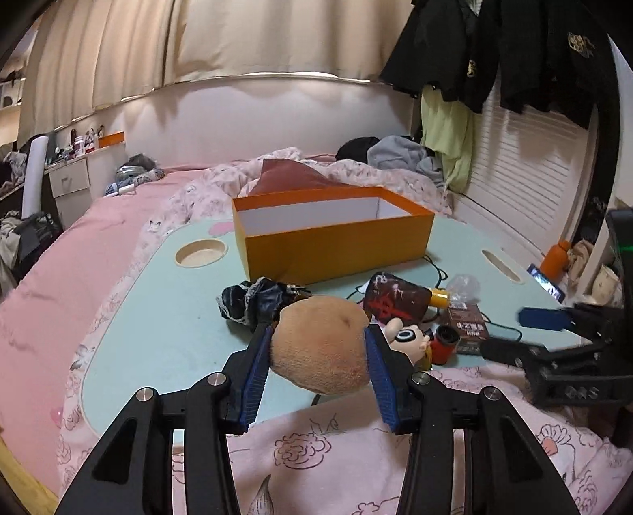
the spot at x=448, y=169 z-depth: 0.978 m
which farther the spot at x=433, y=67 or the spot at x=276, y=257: The spot at x=433, y=67
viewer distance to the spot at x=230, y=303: 0.184 m
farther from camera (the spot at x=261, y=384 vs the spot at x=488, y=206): The spot at x=488, y=206
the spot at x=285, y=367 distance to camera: 0.099 m
